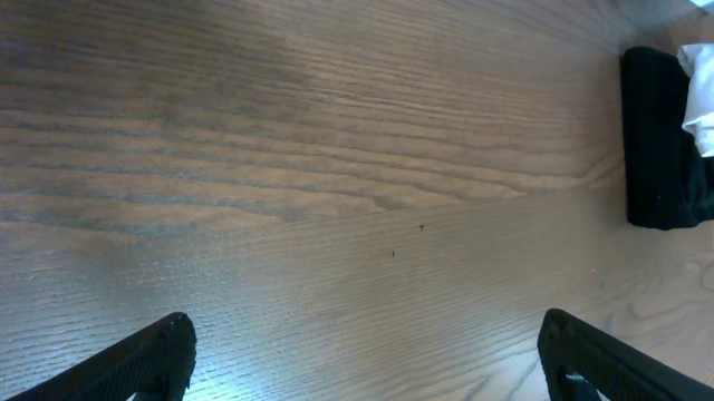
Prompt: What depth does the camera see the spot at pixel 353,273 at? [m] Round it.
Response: 0.28

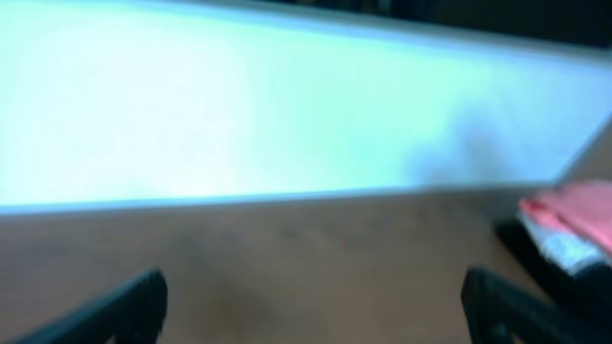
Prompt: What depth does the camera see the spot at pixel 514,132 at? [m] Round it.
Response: 0.79

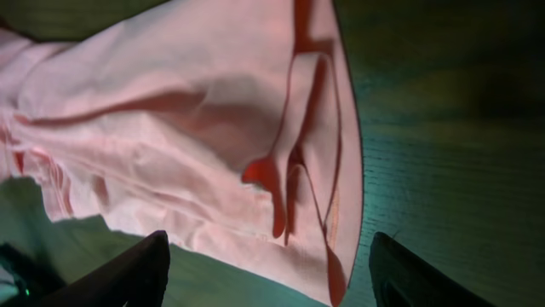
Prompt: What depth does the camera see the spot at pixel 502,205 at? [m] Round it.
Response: 0.13

